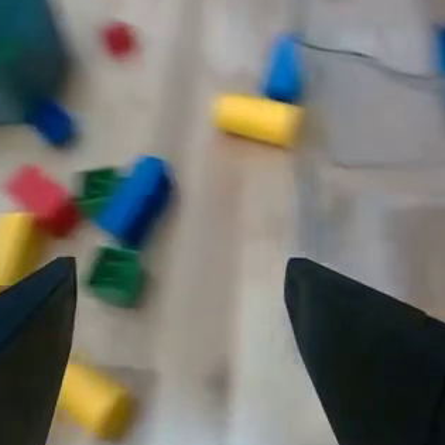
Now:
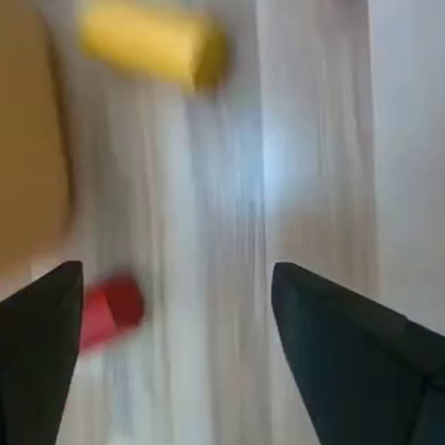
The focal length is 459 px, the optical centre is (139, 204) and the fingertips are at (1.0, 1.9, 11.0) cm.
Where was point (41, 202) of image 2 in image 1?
out of view
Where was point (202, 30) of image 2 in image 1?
[116, 397]
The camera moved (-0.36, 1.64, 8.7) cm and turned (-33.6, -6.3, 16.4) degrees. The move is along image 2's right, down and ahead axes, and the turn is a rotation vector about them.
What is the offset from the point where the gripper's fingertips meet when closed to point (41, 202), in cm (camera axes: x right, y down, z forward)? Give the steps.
Match in image 1: out of view, so can't triangulate
Estimated depth ≈ 22.4 cm
Right of the camera = (x - centre x) × depth / focal length = (41 - 139) × 22.4 / 459 = -4.8 cm
Down from the camera = (y - centre y) × depth / focal length = (202 - 204) × 22.4 / 459 = -0.1 cm
From the fingertips = (right, down, depth) - fingertips = (-4.8, -0.1, 22.4) - (1.0, 1.9, 11.0) = (-5.8, -2.0, 11.4) cm
Would the fingertips close on that exact spot? no
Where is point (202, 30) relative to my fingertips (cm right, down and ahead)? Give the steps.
Match in image 1: (116, 397)
Lens distortion: small
With the camera's turn undone = (116, 397) rotated by (33.6, 6.3, -16.4) degrees = (182, 111)
Shift in y = 111 - 30 = 81 px
Pixels from centre = 111 - 204 = -93 px
Depth = (focal length × move down - pixels from centre × move ahead) / shift = (459 × 1.64 - (-93) × 8.7) / 81 = (752.76 - (-809.1)) / 81 = 1561.86 / 81 = 19.3 cm
Right of the camera = (x - centre x) × depth / focal length = (202 - 139) × 19.3 / 459 = 2.6 cm
Down from the camera = (y - centre y) × depth / focal length = (30 - 204) × 19.3 / 459 = -7.3 cm
From the fingertips = (right, down, depth) - fingertips = (2.6, -7.3, 19.3) - (1.0, 1.9, 11.0) = (1.6, -9.2, 8.3) cm
Would the fingertips close on that exact spot? no
